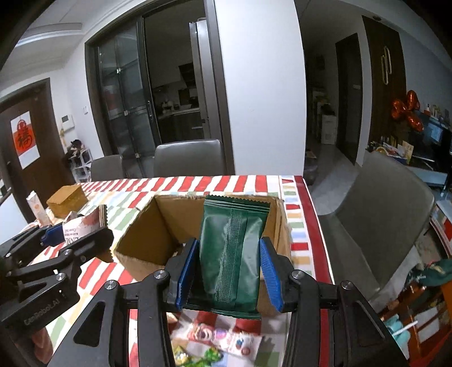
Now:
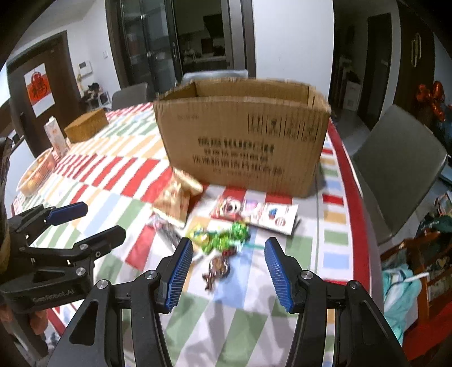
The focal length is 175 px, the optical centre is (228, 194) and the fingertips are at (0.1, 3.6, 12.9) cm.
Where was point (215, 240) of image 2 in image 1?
[193, 365]
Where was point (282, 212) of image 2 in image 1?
[247, 342]
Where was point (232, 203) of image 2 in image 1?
[205, 331]
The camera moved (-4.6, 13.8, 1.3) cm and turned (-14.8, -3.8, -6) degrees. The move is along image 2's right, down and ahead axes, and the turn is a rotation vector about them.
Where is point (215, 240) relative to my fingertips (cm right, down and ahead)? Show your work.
Same point in image 1: (193, 365)
Lens distortion: too large to triangulate
Depth by eye: about 20.5 cm
Right of the camera: about -1.5 cm
Down from the camera: about 5.6 cm
From the fingertips = (right, down, depth) - fingertips = (-1.5, 5.6, 20.5) - (0.1, 3.6, 12.9) = (-1.6, 2.0, 7.6) cm
Between the fingers? no
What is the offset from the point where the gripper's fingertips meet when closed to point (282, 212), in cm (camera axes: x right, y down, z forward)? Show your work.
Same point in image 1: (247, 342)
Lens distortion: too large to triangulate
Depth by eye: about 21.3 cm
Right of the camera: about 6.8 cm
Down from the camera: about 2.3 cm
From the fingertips = (right, down, depth) - fingertips = (6.8, 2.3, 21.3) - (0.1, 3.6, 12.9) = (6.7, -1.3, 8.4) cm
Between the fingers? no
